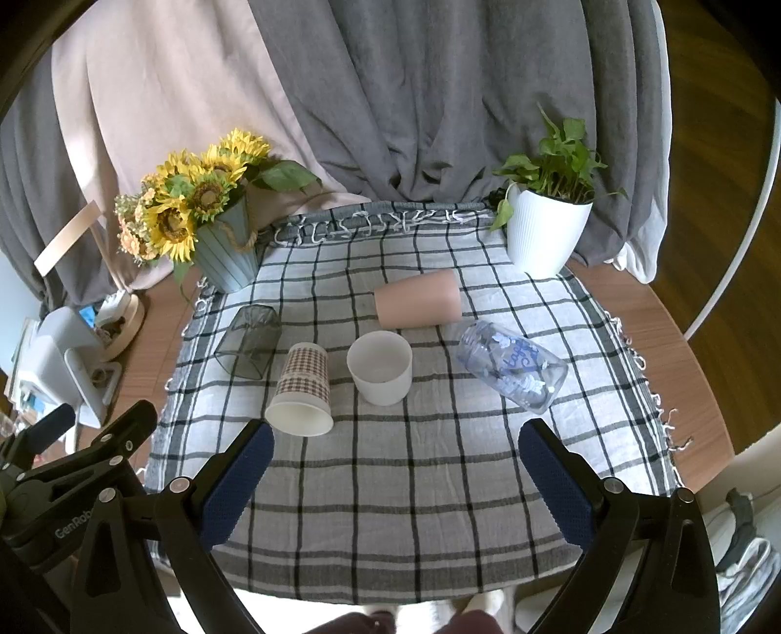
Q: If you number the objects in this photo along a horizontal line so that the white cup @ (381, 366) gets a smaller number than the smoky grey square cup @ (249, 342), do you start counting from the left or right?
A: Right.
Q: Would the horizontal pixel coordinate of the centre be larger than that of the white plant pot @ (547, 229)?
A: No.
Q: Which border of the frame, left or right, lies furthest from the sunflower pot @ (215, 229)?
A: Right.
